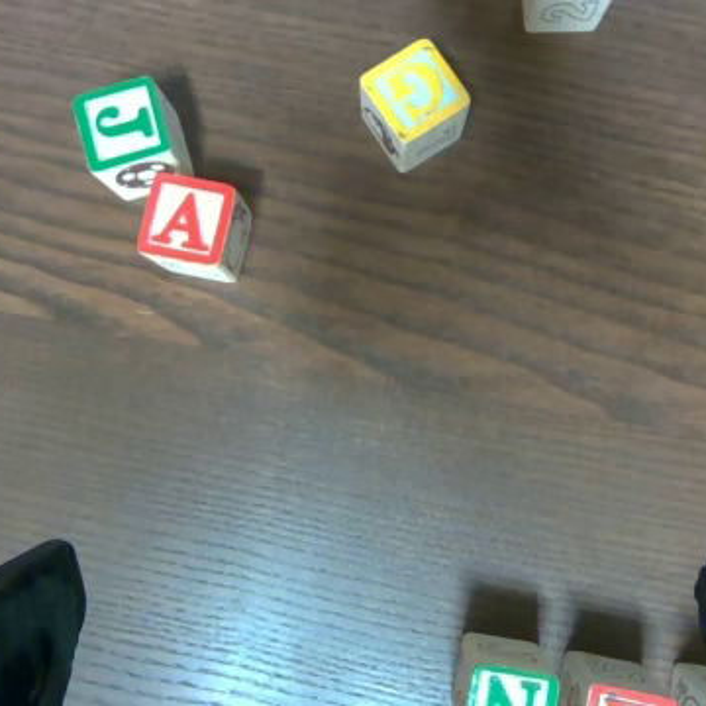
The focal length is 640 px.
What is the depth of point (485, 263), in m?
0.253
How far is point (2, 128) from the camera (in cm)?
25.8
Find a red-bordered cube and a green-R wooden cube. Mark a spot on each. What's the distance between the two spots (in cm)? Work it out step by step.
Red-bordered cube: pixel (195, 228), depth ≈ 22.2 cm
Green-R wooden cube: pixel (126, 114), depth ≈ 22.6 cm
Gap in the image plane ≈ 4.9 cm
Depth gap = 22.6 − 22.2 = 0.4 cm
Straight-line distance = √(gap in the image plane² + depth gap²) = √(4.9² + 0.4²) = 4.9 cm
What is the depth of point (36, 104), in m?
0.258
